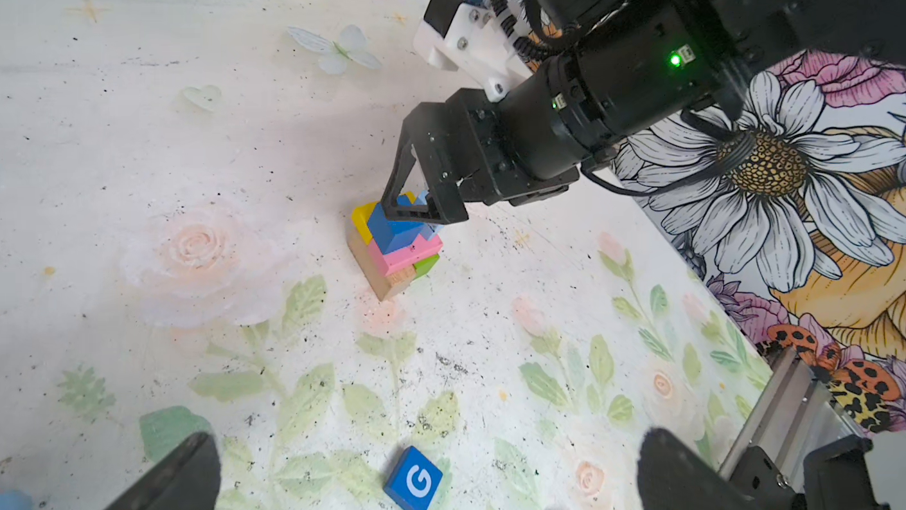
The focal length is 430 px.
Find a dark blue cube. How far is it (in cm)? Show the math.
Position in the image: (410, 487)
Edges: (393, 470), (434, 494)
Apparent size = √((434 - 393)² + (494 - 470)²) = 48 px
Real size ≈ 3.3 cm
Depth = focal length · real size / apparent size = 430 · 3.3 / 48 = 29.6 cm
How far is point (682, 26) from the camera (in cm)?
18.7
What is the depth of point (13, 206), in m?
0.302
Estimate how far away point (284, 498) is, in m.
0.274
